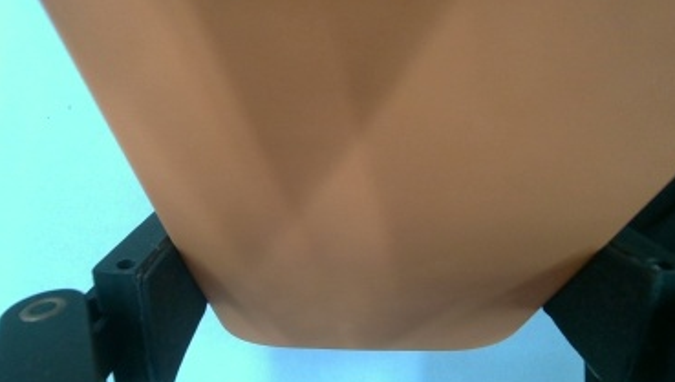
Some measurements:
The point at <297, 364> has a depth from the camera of 144 mm.
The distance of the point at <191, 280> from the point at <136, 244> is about 14 mm.
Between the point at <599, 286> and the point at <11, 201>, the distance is 193 mm.
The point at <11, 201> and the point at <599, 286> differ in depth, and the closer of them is the point at <599, 286>.
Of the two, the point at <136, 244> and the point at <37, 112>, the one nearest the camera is the point at <136, 244>.
